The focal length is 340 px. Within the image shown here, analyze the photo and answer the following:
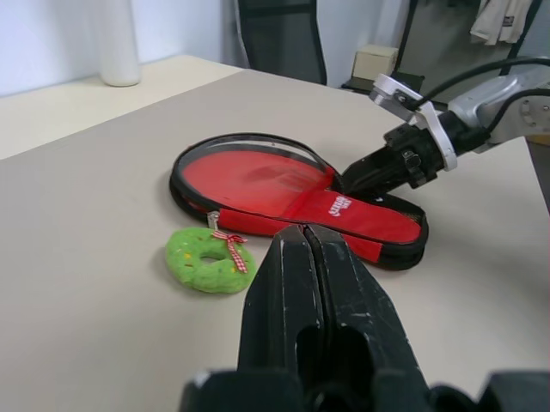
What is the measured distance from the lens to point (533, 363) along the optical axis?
23.0 cm

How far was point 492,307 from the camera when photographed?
26.5 centimetres

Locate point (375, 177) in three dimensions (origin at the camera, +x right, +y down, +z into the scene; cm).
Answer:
(9.9, -3.1, 33.5)

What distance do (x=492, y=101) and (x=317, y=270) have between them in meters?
0.32

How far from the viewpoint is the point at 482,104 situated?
0.30 metres

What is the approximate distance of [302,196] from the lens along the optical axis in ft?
1.12

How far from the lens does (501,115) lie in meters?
0.29

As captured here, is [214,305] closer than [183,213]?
Yes

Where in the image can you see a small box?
(379,62)

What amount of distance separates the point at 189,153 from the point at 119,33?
0.41 meters

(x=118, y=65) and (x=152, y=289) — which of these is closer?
(x=152, y=289)

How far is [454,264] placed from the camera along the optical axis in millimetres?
298

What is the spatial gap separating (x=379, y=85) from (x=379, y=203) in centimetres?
11.6

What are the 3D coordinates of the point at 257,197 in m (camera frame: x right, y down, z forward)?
(-0.019, -0.010, 0.342)

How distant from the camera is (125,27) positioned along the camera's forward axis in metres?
0.64

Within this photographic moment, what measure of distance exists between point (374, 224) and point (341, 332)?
0.25 metres

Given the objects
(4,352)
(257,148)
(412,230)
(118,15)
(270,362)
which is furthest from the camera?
(118,15)

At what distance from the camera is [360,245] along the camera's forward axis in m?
0.28
